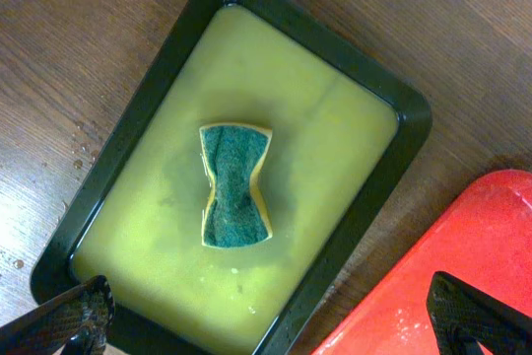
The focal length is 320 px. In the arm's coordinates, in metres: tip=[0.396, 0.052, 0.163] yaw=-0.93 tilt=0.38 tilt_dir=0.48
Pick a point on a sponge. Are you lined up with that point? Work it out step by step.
Sponge: at (235, 143)
Going straight down, the gripper lands at: (259, 208)
Gap right in the picture: about -0.018 m
Gap up in the picture: about 0.047 m
Picture right, in the arm's axes = (cos(yaw), sin(yaw)) = (cos(-0.93), sin(-0.93)) = (0.598, -0.802)
Picture up, in the arm's axes = (-sin(yaw), cos(yaw)) = (0.802, 0.598)
Move = gap right * picture right + gap up * picture up = -0.018 * (0.598, -0.802) + 0.047 * (0.802, 0.598) = (0.027, 0.043) m
Goal = tip + move = (0.396, 0.052) + (0.027, 0.043) = (0.423, 0.095) m
Distance to move = sqrt(0.027^2 + 0.043^2) = 0.051 m
Lined up (within 0.02 m)? 0.051 >= 0.02, so no
